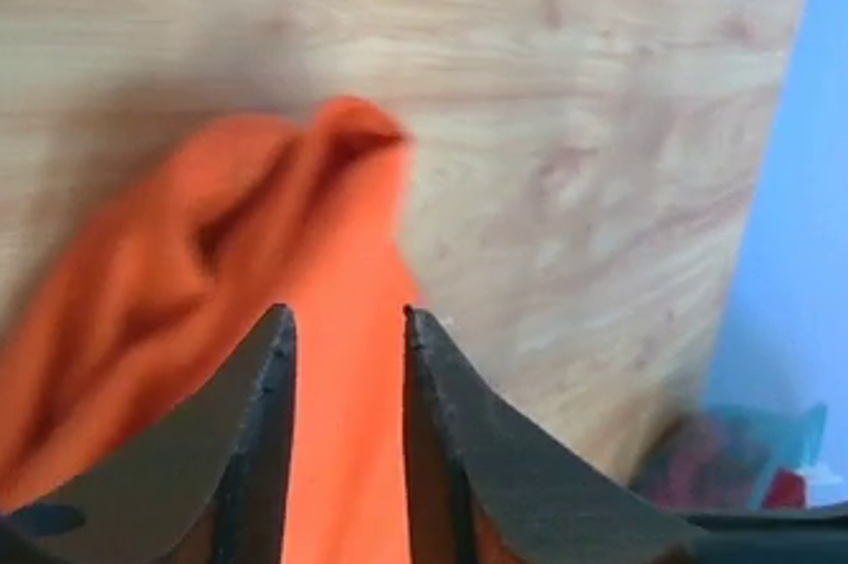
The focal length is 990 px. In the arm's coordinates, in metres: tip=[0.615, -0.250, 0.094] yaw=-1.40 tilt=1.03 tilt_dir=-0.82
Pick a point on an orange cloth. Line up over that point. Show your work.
Orange cloth: pixel (186, 294)
Spot straight below the gripper: (42, 225)
Gap right in the image ≈ 0.020 m
Gap up in the image ≈ -0.019 m
Image right, in the arm's axes = (cos(yaw), sin(yaw)) = (cos(-1.40), sin(-1.40)) = (0.170, -0.985)
Image up, in the arm's axes = (-sin(yaw), cos(yaw)) = (0.985, 0.170)
Move = gap right * image right + gap up * image up = 0.020 * (0.170, -0.985) + (-0.019) * (0.985, 0.170) = (-0.015, -0.023) m
Goal = tip + move = (0.615, -0.250) + (-0.015, -0.023) = (0.600, -0.273) m
Length of the move = sqrt((-0.015)^2 + (-0.023)^2) = 0.027 m
Lined up already (within 0.02 m)? 0.027 >= 0.02, so no
